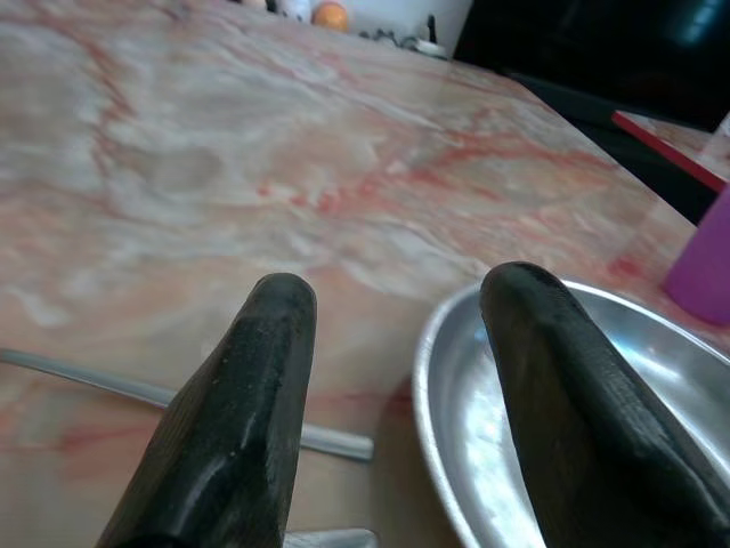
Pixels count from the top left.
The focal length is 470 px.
Q1. Which one is deeper in the image, the point at <134, 91> or the point at <50, 235>?
1) the point at <134, 91> 2) the point at <50, 235>
A1. 1

Q2. Distance from the point at <386, 81> to the point at <134, 91>?
1) 0.593m 2) 0.321m
A2. 2

Q3. How far is the point at <386, 81> from me, looking through this camera?
1) 0.188m 2) 0.332m 3) 1.028m 4) 0.584m
A3. 4

Q4. Camera distance of the point at <82, 276>?
1) 0.199m 2) 0.672m 3) 0.365m
A4. 1

Q5. Work out how far the point at <590, 344> is from the camera's viewpoint.
1) 0.035m 2) 0.070m 3) 0.140m
A5. 2

